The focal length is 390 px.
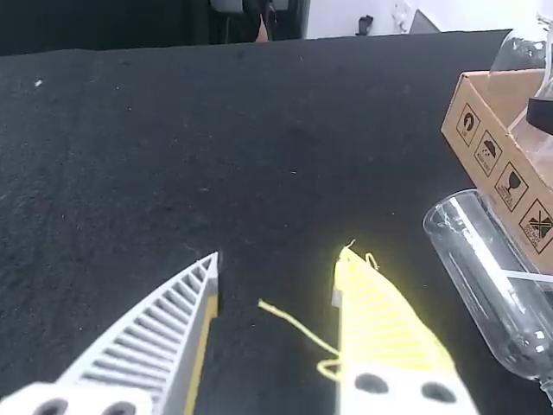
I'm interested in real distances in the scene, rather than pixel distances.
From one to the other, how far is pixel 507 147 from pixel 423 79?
152 mm

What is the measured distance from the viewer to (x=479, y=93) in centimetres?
28.8

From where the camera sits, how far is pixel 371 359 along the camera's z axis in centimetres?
9.1

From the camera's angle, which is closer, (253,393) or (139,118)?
(253,393)

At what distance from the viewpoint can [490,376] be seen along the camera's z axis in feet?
0.653

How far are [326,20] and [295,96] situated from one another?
1.647m

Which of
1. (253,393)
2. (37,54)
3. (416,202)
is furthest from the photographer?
(37,54)

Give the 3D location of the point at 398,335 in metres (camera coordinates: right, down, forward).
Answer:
(0.033, 0.032, 0.096)

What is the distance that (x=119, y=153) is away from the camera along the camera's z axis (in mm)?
311

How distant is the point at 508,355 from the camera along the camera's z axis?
198 mm

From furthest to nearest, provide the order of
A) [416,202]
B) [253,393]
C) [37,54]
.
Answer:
[37,54] → [416,202] → [253,393]

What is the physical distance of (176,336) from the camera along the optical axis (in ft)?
0.302

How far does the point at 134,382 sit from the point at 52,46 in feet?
2.291

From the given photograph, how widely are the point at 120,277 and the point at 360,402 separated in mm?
192

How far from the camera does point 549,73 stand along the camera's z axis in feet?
0.818

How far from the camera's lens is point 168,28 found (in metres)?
0.702

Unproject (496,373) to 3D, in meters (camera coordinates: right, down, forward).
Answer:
(0.118, 0.086, 0.200)

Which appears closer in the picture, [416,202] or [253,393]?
[253,393]

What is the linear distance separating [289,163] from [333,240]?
7.8cm

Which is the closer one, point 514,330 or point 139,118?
point 514,330

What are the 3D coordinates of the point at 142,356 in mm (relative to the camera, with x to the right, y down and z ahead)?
(-26, 33, 85)

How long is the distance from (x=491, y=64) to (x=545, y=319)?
1.012 ft

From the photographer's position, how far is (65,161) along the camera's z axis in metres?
0.305
